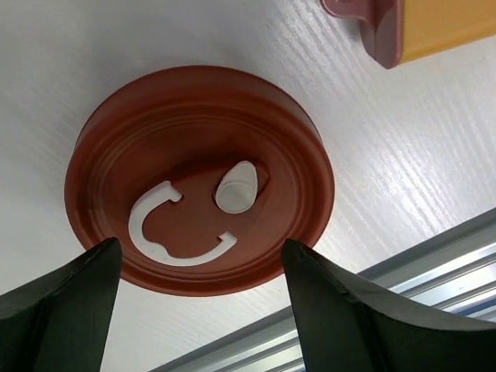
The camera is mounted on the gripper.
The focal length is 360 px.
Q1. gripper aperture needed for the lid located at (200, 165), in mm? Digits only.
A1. 107

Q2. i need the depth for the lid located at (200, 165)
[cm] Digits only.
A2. 13.8

